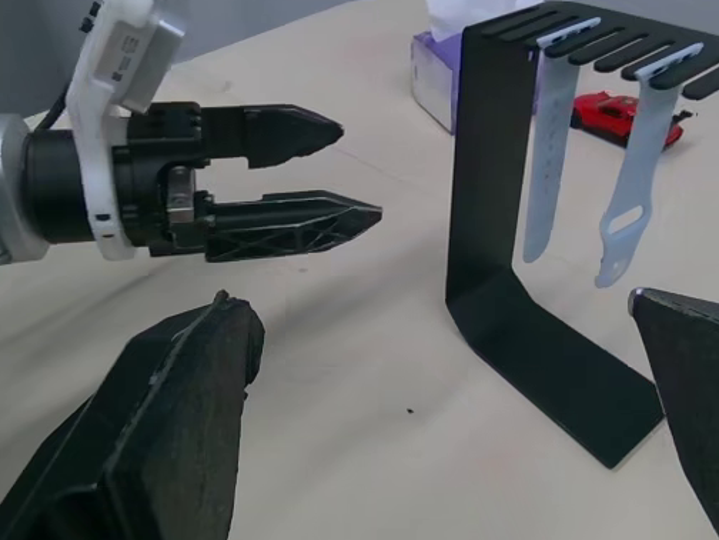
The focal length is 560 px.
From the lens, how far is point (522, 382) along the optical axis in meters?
0.28

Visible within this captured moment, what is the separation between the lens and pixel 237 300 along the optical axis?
0.321 ft

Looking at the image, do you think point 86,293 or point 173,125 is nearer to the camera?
point 173,125

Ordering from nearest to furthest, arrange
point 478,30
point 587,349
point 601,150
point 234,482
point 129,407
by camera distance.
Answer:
point 129,407, point 234,482, point 478,30, point 587,349, point 601,150

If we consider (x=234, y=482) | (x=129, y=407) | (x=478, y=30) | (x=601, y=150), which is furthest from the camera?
(x=601, y=150)

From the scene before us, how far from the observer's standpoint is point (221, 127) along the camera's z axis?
27.2cm

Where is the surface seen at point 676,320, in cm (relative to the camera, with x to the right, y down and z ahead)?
(5.0, 0.8, 8.5)

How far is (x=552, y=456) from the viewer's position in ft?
0.84

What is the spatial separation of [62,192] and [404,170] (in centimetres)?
26.4

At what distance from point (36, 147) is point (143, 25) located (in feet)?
0.25

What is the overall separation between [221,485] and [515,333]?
0.25 meters

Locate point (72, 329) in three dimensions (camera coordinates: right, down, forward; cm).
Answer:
(-17.3, 3.5, 34.0)

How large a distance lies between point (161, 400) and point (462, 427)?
22.5cm

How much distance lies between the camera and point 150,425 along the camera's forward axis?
2.43 inches

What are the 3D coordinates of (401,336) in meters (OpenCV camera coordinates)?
(0.023, 0.037, 0.312)

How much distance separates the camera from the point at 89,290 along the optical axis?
0.36m

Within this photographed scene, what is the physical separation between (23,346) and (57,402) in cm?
5.6

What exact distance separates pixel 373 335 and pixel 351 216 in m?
0.09

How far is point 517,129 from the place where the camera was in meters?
0.25

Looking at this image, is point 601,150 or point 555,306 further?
point 601,150

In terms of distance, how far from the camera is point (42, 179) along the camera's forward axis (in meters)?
0.23

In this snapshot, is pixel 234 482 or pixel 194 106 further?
pixel 194 106

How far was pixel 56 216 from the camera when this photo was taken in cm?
23.4
